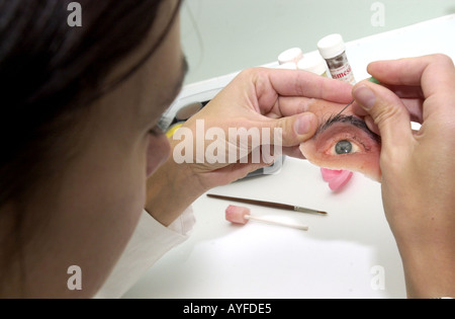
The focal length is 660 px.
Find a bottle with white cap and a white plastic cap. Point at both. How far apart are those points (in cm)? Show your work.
Bottle with white cap: pixel (336, 58), depth ≈ 93.6 cm
White plastic cap: pixel (331, 46), depth ≈ 92.3 cm
Offset in the image plane ≈ 1.7 cm
Depth offset = 93.6 − 92.3 = 1.3 cm
Straight-line distance = √(offset in the image plane² + depth offset²) = √(1.7² + 1.3²) = 2.1 cm
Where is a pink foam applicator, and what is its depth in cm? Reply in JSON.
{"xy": [247, 217], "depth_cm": 89.5}
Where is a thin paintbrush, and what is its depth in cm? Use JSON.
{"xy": [268, 204], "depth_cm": 90.6}
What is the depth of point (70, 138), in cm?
57.5
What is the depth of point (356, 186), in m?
0.891
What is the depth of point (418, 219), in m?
0.703
